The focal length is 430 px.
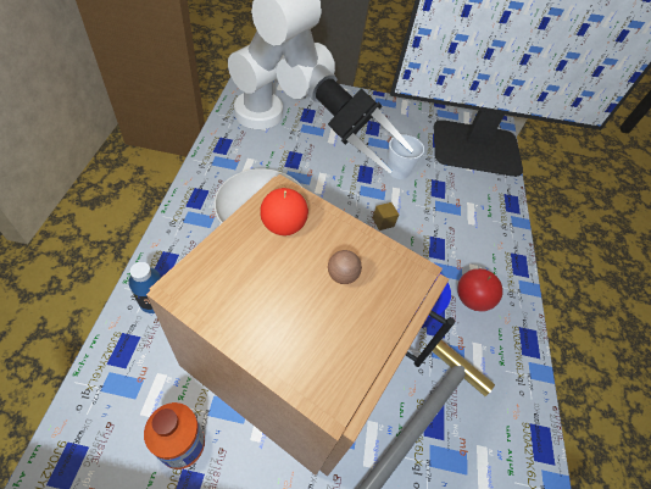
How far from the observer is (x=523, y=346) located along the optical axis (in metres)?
0.796

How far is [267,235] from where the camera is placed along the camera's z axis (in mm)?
578

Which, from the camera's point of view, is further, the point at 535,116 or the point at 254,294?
the point at 535,116

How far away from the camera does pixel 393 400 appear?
0.713 m

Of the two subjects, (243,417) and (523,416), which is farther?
(523,416)

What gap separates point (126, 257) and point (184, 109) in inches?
27.53

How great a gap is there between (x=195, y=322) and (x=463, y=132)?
90.2cm

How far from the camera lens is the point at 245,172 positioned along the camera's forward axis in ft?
2.944

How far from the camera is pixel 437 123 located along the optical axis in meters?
1.137

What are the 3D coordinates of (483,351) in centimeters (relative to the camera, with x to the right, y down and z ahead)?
(28.3, 19.2, 78.2)

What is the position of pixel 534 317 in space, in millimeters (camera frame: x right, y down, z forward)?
(400, 140, 835)

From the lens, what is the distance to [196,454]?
60.9cm

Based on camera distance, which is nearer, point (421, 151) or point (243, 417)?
point (243, 417)

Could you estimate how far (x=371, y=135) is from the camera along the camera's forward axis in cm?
109.4

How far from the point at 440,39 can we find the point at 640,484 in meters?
1.584

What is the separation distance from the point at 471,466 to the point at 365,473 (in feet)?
0.543

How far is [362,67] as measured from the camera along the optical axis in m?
2.752
